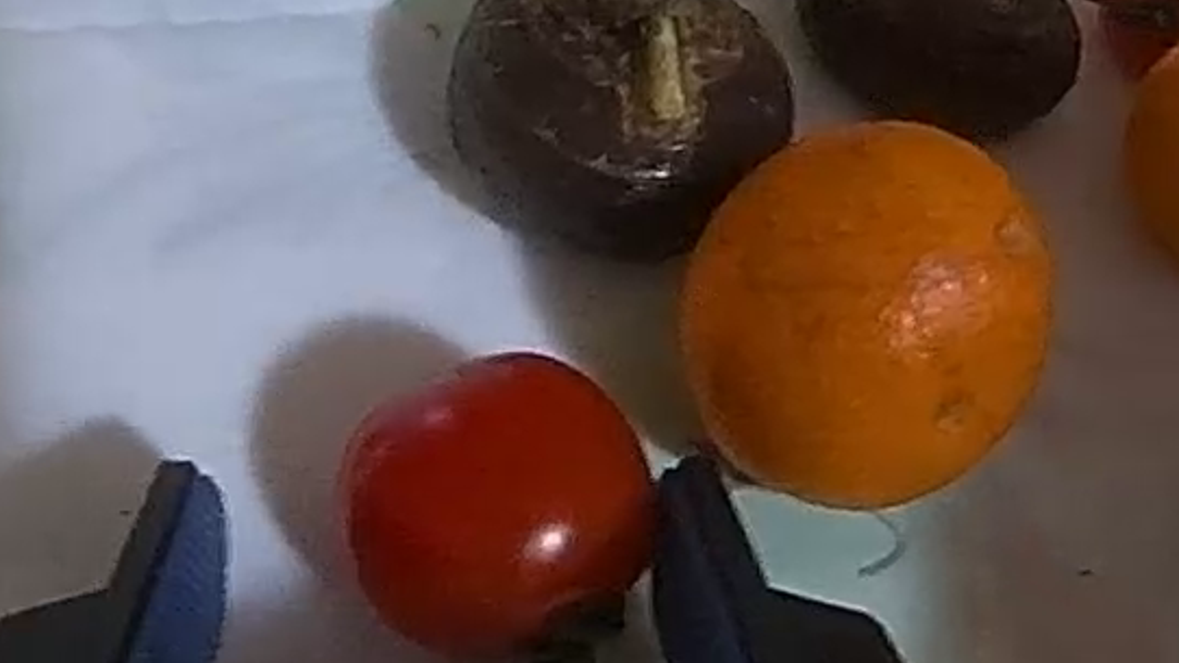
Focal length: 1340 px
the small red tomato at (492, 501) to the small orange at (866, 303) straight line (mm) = 38
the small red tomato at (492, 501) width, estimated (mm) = 27
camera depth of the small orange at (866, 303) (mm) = 115
